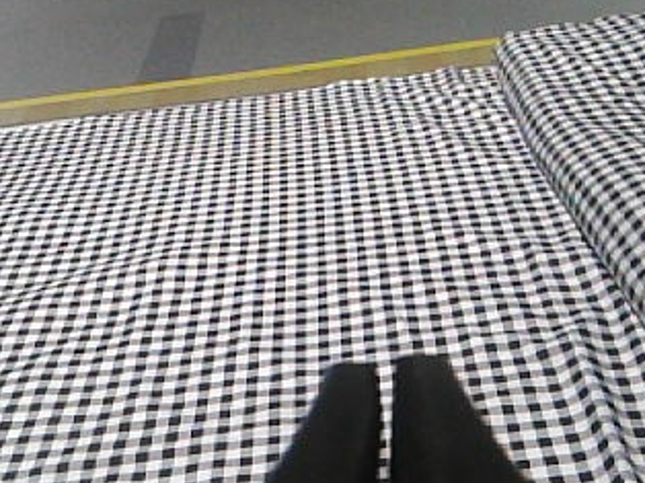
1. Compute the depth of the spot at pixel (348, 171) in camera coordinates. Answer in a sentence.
The distance from the camera to the spot at pixel (348, 171) is 121.0 cm.
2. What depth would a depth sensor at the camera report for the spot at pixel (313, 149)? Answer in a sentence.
Seen from the camera, the spot at pixel (313, 149) lies at a depth of 128.1 cm.
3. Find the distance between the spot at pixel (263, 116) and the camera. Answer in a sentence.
By my estimate, the spot at pixel (263, 116) is 141.3 cm from the camera.
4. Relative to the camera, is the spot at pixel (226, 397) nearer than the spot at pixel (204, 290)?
Yes
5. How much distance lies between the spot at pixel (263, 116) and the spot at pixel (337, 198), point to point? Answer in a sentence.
The distance of the spot at pixel (263, 116) from the spot at pixel (337, 198) is about 30.5 cm.
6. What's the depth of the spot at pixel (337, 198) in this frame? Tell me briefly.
The depth of the spot at pixel (337, 198) is 115.3 cm.
